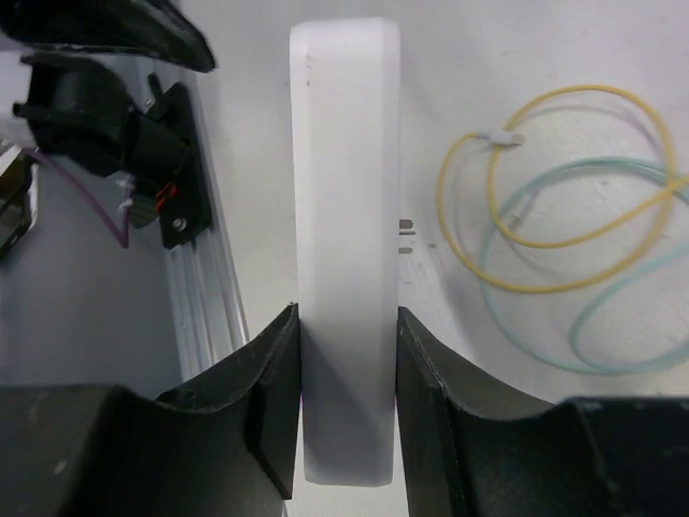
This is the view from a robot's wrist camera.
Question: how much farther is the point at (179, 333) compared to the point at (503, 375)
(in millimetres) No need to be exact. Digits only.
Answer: 169

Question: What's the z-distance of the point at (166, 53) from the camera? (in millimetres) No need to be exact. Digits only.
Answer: 125

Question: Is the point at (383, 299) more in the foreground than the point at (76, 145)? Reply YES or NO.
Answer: YES

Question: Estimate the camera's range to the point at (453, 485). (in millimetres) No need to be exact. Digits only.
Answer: 64

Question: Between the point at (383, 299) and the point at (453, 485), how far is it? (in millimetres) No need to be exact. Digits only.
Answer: 65

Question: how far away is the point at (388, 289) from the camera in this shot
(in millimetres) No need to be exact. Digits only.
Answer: 124

